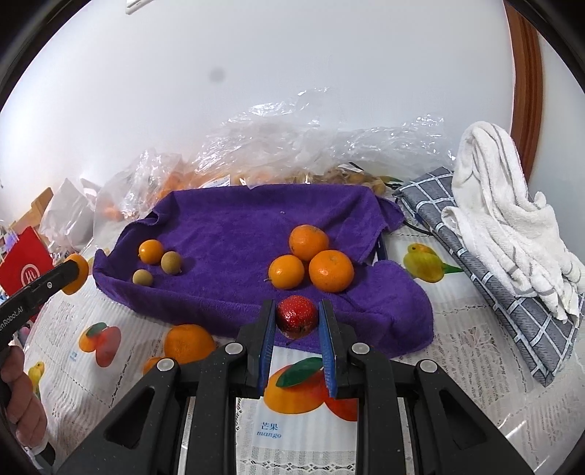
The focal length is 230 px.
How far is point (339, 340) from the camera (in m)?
0.081
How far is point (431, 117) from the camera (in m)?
0.253
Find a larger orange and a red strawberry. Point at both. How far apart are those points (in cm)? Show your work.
Larger orange: at (189, 344), depth ≈ 13.8 cm
Red strawberry: at (296, 315), depth ≈ 10.6 cm
Difference in the image plane ≈ 8.5 cm
Depth difference = 13.8 - 10.6 = 3.2 cm
Distance = sqrt(difference in the image plane^2 + depth difference^2) = sqrt(8.5^2 + 3.2^2) = 9.1 cm
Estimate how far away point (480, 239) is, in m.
0.178
